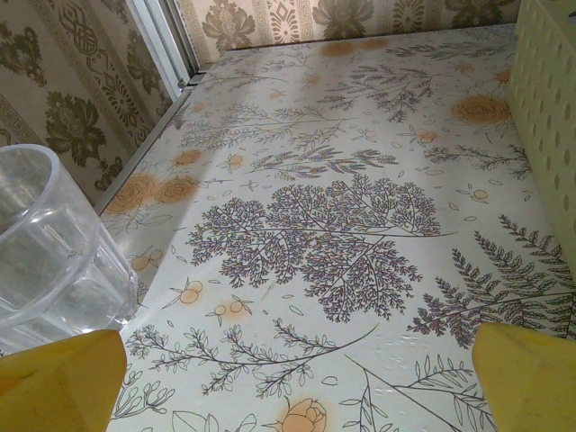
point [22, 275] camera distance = 146 mm
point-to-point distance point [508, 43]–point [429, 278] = 275 mm
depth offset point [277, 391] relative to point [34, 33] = -138 mm
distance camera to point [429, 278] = 180 mm
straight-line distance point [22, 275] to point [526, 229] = 245 mm
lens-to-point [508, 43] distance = 324 mm
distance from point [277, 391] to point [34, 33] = 344 mm
